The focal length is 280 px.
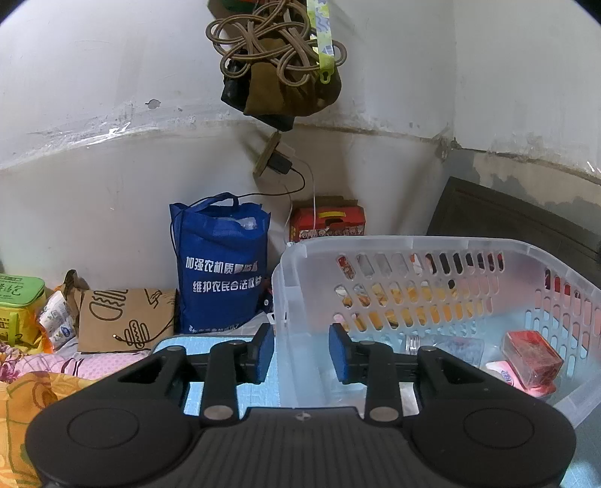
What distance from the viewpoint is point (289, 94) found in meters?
0.497

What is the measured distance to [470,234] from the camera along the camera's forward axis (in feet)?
3.175

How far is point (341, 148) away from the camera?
2.775ft

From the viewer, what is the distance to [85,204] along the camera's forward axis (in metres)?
0.576

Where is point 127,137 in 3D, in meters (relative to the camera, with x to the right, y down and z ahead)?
(-0.443, -0.336, 0.562)

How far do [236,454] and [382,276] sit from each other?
0.192 m

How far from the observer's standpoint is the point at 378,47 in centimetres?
72.2

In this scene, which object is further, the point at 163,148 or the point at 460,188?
the point at 460,188

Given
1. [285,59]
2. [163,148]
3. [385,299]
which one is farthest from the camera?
[163,148]

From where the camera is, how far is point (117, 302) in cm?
68.4

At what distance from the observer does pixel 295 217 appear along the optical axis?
870mm

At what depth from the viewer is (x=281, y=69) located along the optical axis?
1.480 ft

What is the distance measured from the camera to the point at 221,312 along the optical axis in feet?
2.353

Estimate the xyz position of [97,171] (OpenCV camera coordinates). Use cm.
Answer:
(-53.2, -25.5, 55.8)

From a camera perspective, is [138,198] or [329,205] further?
[329,205]

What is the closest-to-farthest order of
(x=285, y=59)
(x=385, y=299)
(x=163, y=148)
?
(x=385, y=299) → (x=285, y=59) → (x=163, y=148)

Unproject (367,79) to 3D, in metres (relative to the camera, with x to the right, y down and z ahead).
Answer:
(0.224, -0.638, 0.769)

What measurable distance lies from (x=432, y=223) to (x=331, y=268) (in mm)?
1089

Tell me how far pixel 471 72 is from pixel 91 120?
1.412 m

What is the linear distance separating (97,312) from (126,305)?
0.317 ft

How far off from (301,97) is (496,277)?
50.3 centimetres

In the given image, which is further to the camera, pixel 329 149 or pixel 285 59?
pixel 329 149
